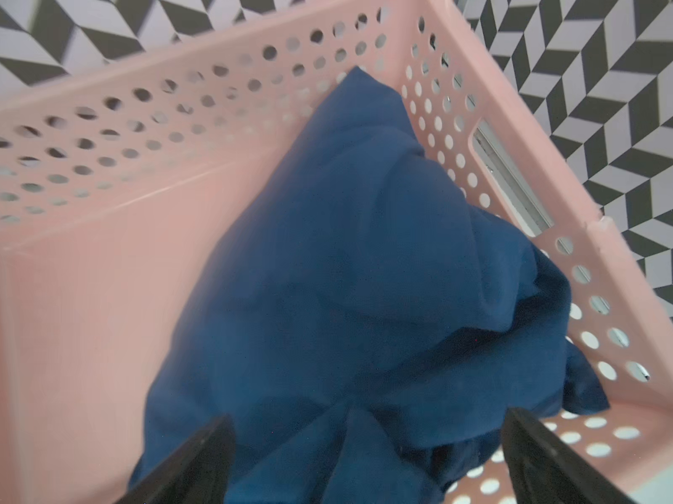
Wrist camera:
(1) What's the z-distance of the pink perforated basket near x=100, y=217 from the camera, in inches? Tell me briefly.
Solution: 8.3 in from the camera.
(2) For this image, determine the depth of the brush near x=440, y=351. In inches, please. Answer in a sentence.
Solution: I can't tell, because I don't see any brush.
